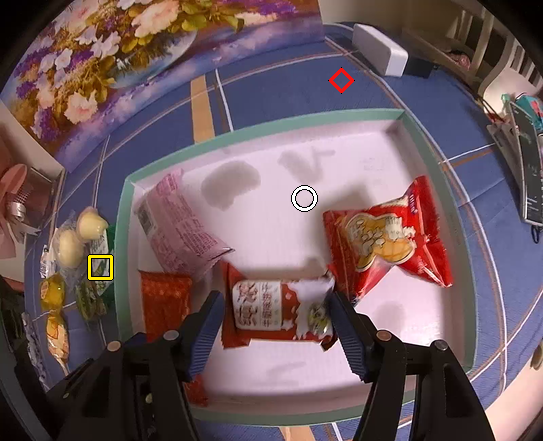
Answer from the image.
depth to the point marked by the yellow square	0.164 m
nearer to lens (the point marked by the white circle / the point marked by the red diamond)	the point marked by the white circle
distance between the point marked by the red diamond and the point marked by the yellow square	0.354 m
